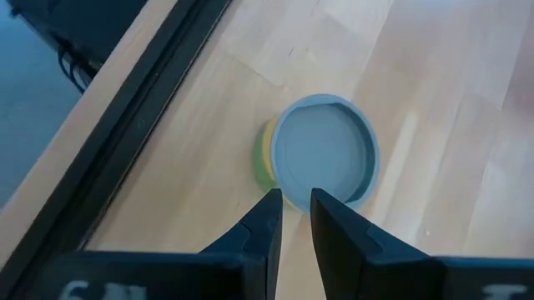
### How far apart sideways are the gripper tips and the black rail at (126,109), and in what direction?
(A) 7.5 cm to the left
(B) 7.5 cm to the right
A

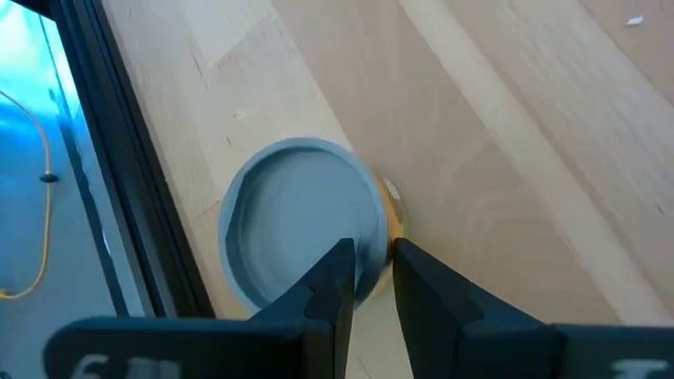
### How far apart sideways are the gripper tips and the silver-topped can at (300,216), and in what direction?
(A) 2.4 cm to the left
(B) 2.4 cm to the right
A

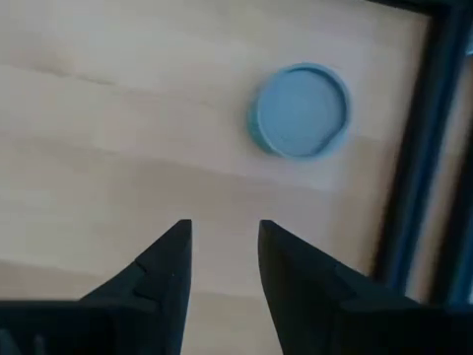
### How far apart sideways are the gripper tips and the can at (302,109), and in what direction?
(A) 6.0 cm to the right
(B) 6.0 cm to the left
A

